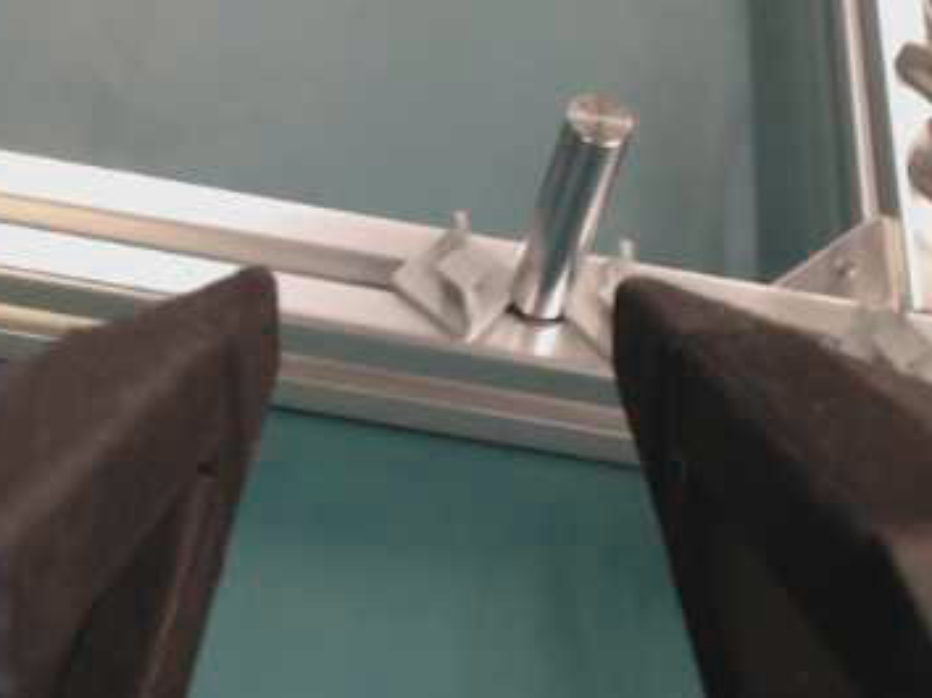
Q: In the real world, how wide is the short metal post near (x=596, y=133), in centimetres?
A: 1.3 cm
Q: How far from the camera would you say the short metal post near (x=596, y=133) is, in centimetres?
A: Depth: 29.2 cm.
